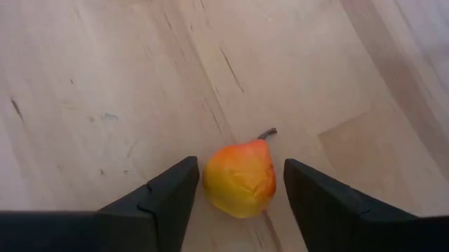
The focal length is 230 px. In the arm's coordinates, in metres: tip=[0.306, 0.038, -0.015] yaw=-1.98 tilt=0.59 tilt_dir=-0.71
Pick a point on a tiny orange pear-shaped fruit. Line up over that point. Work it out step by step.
Tiny orange pear-shaped fruit: pixel (239, 179)
Spot straight below the gripper: (244, 166)
Error right in the picture ≈ -0.008 m
Error up in the picture ≈ -0.006 m
Picture right, in the arm's axes = (cos(yaw), sin(yaw)) = (cos(-1.98), sin(-1.98)) = (-0.398, -0.917)
Picture up, in the arm's axes = (-sin(yaw), cos(yaw)) = (0.917, -0.398)
Move = error right × picture right + error up × picture up = -0.008 × (-0.398, -0.917) + (-0.006) × (0.917, -0.398) = (-0.002, 0.010) m
New position = tip + move = (0.306, 0.038) + (-0.002, 0.010) = (0.304, 0.048) m
Distance to move = √((-0.002)² + 0.010²) = 0.010 m
Already lined up (within 0.02 m)? 0.010 < 0.02, so yes
